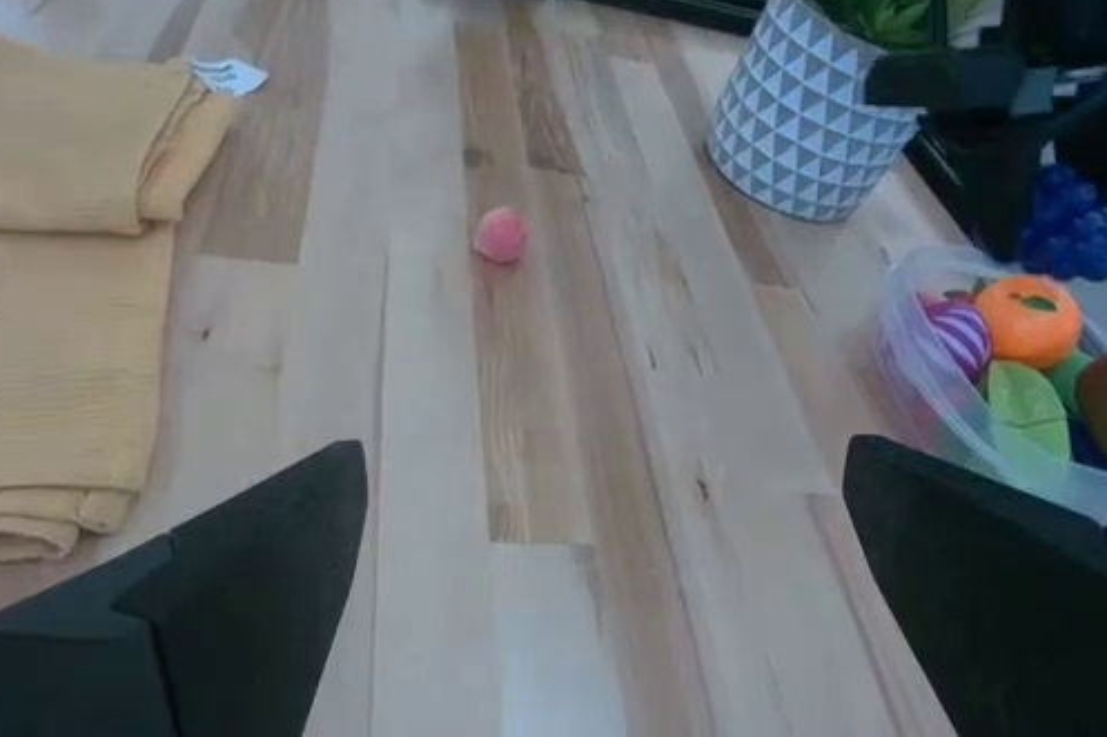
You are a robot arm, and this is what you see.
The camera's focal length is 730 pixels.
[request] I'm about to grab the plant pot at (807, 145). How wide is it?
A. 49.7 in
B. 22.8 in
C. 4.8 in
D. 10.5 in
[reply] C
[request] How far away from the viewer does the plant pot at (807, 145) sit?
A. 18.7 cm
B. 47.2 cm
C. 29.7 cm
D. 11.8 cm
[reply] B
